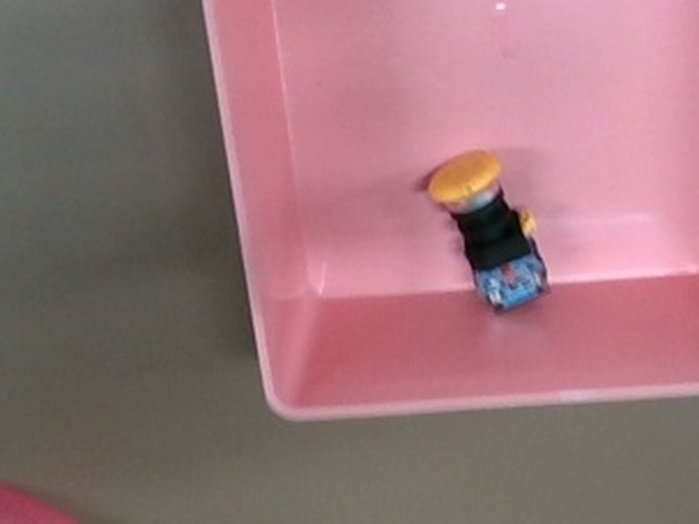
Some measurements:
How far does the spot at (67, 205) lie from the point of view of this shot?
486 mm
does the spot at (470, 178) sit further than 200 mm away from the lens
Yes
Between the spot at (594, 329) and the spot at (385, 447), how far is it?
161 mm
Could you estimate how far the spot at (272, 104) is from the camera?
431 mm
